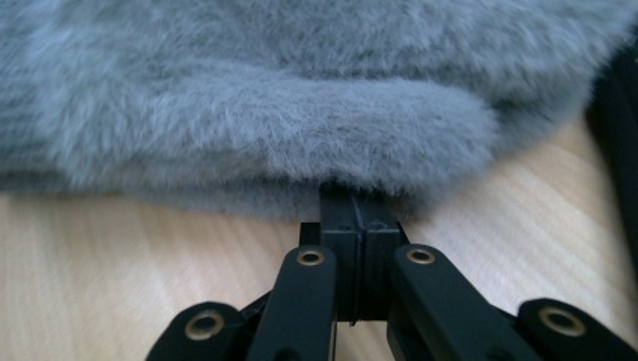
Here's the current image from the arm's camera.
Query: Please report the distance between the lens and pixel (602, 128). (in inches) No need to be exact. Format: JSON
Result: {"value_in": 5}
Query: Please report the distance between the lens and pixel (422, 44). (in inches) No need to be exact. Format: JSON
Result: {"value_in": 3}
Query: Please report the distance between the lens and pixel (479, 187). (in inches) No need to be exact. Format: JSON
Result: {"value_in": 5}
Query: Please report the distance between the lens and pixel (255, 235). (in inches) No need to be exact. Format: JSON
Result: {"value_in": 4}
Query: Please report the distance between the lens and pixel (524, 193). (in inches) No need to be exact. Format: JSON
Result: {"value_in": 5}
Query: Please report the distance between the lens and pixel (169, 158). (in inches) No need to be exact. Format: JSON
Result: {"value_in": 3}
